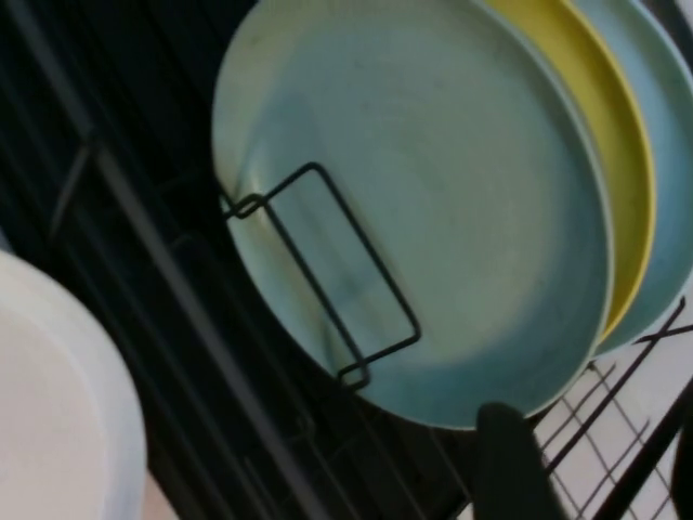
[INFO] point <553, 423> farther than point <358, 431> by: 4 inches
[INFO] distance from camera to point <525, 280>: 10 inches
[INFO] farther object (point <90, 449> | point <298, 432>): point <298, 432>
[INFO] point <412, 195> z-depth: 10 inches
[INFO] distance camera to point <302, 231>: 12 inches
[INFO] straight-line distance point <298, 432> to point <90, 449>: 4 inches
